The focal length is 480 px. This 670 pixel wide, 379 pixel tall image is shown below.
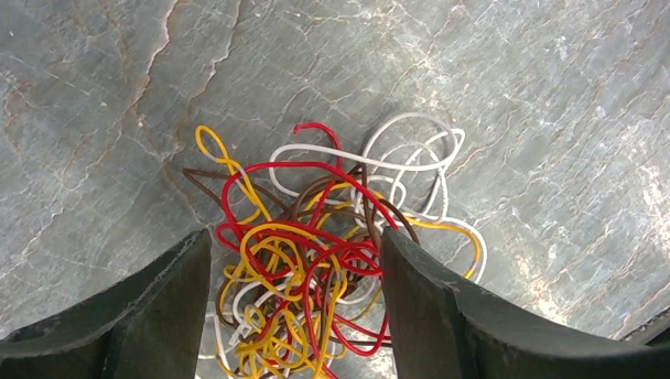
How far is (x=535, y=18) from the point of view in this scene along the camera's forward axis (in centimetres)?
20.3

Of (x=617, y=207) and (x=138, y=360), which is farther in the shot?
(x=617, y=207)

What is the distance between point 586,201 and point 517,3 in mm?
107

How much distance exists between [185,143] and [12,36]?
0.069 meters

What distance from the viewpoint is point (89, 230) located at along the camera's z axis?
186mm

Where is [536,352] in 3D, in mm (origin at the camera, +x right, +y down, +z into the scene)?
(25, 20, 60)

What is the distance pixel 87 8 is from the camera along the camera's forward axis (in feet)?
0.519

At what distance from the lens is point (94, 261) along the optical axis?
191 mm

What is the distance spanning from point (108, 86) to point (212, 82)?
0.124 ft

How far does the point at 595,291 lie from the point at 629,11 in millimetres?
145

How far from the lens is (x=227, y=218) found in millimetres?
199

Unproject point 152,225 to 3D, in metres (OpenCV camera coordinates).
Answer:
(-0.076, 0.015, 0.192)

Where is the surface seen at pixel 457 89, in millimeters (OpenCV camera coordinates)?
(52, -43, 205)

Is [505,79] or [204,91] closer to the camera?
[204,91]

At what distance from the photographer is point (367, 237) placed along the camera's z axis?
21.4 cm

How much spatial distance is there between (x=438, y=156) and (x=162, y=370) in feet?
0.505

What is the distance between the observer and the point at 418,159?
21.3 cm

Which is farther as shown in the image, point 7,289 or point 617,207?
point 617,207

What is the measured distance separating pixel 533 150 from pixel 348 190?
0.297 feet

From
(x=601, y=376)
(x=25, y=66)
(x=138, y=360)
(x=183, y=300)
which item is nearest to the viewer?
(x=601, y=376)

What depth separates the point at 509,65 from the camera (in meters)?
0.207

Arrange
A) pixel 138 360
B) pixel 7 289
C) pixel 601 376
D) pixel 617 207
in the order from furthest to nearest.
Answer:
pixel 617 207 > pixel 7 289 > pixel 138 360 > pixel 601 376

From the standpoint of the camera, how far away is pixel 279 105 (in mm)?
188
